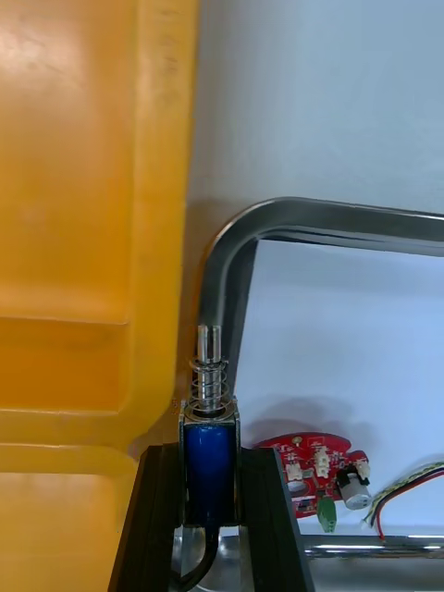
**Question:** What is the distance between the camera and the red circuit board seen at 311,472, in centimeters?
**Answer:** 22.2

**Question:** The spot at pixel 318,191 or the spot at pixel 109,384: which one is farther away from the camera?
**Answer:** spot at pixel 318,191

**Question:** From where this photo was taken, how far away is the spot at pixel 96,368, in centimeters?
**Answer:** 15.7

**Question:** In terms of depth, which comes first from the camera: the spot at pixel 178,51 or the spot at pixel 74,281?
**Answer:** spot at pixel 178,51

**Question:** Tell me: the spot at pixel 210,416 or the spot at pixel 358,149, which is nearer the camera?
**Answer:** spot at pixel 210,416

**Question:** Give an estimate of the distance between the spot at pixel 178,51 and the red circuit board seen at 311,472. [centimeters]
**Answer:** 22.8

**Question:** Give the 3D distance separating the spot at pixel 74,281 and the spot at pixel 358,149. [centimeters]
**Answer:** 15.4

